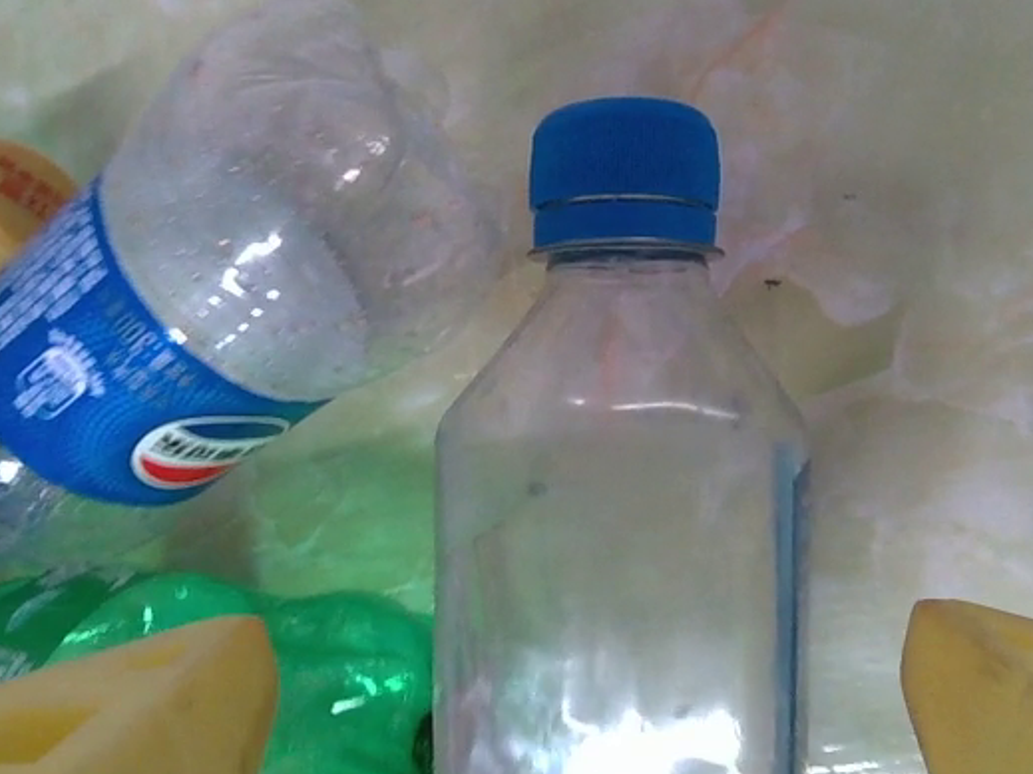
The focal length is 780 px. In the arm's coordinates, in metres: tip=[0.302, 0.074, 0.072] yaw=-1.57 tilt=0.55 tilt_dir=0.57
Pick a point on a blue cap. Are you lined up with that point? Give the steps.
Blue cap: at (627, 172)
Going straight down, the gripper lands at: (587, 647)
Error right in the picture ≈ 0.001 m
Error up in the picture ≈ 0.062 m
Picture right, in the arm's axes = (cos(yaw), sin(yaw)) = (cos(-1.57), sin(-1.57)) = (0.001, -1.000)
Picture up, in the arm's axes = (-sin(yaw), cos(yaw)) = (1.000, 0.001)
Move = error right * picture right + error up * picture up = 0.001 * (0.001, -1.000) + 0.062 * (1.000, 0.001) = (0.062, -0.001) m
Goal = tip + move = (0.302, 0.074) + (0.062, -0.001) = (0.364, 0.073) m
Length of the move = sqrt(0.062^2 + (-0.001)^2) = 0.062 m
Lined up (within 0.02 m)? 0.062 >= 0.02, so no
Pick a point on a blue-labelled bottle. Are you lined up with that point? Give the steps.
Blue-labelled bottle: at (281, 237)
Going straight down, the gripper lands at: (587, 647)
Error right in the picture ≈ -0.047 m
Error up in the picture ≈ 0.054 m
Picture right, in the arm's axes = (cos(yaw), sin(yaw)) = (cos(-1.57), sin(-1.57)) = (0.001, -1.000)
Picture up, in the arm's axes = (-sin(yaw), cos(yaw)) = (1.000, 0.001)
Move = error right * picture right + error up * picture up = -0.047 * (0.001, -1.000) + 0.054 * (1.000, 0.001) = (0.054, 0.047) m
Goal = tip + move = (0.302, 0.074) + (0.054, 0.047) = (0.356, 0.121) m
Length of the move = sqrt(0.054^2 + 0.047^2) = 0.072 m
Lined up (within 0.02 m)? 0.072 >= 0.02, so no
